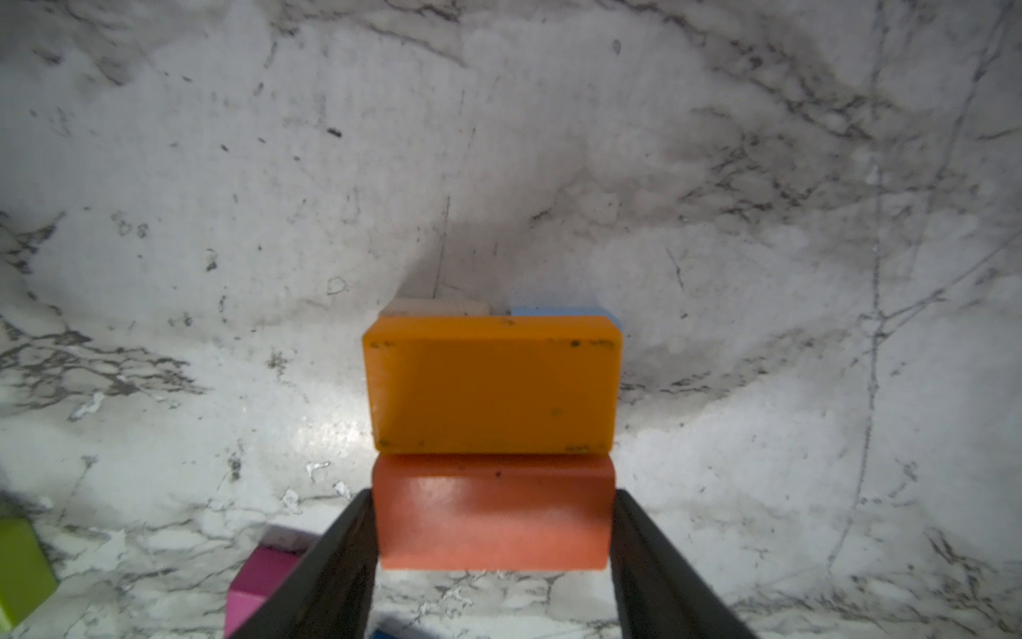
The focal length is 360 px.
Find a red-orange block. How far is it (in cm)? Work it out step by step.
Location: (493, 525)
Endpoints: (376, 512), (611, 512)
Span in the image = 611 − 376 = 235 px
Actual span ≈ 5.8 cm
Depth = focal length × actual span ÷ span in the image = 360 × 5.8 ÷ 235 = 8.9 cm
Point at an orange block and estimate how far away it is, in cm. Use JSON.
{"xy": [493, 382], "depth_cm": 8.1}
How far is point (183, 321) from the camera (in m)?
0.11
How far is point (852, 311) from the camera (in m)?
0.11
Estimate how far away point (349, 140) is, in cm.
9.5
